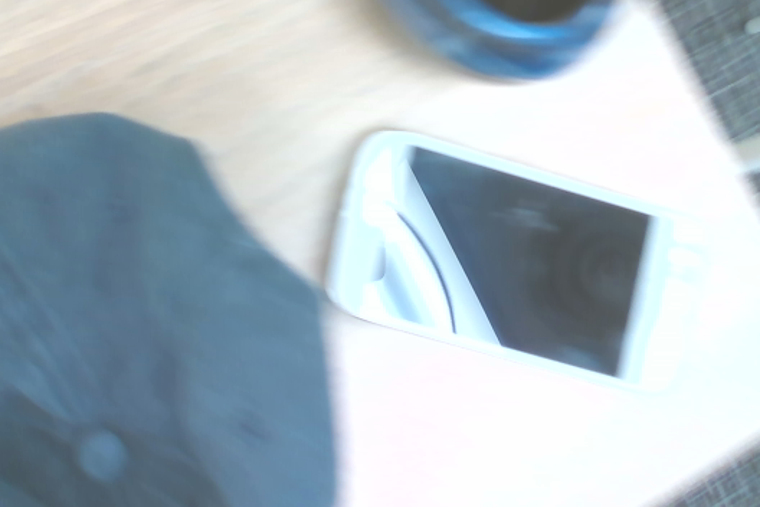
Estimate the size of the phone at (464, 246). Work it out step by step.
Physical size ≈ 13.9 cm
Edge pixels: (339, 213), (694, 309)
Apparent size = √((694 − 339)² + (309 − 213)²) = 368 px
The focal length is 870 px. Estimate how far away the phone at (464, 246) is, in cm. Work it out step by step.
Distance = focal length × physical size ÷ apparent size = 870 × 13.9 ÷ 368 = 32.9 cm
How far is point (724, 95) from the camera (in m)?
1.128
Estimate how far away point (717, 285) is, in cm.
32.7
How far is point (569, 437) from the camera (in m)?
0.319
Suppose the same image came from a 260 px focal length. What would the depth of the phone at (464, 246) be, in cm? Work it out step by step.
Distance = focal length × physical size ÷ apparent size = 260 × 13.9 ÷ 368 = 9.8 cm
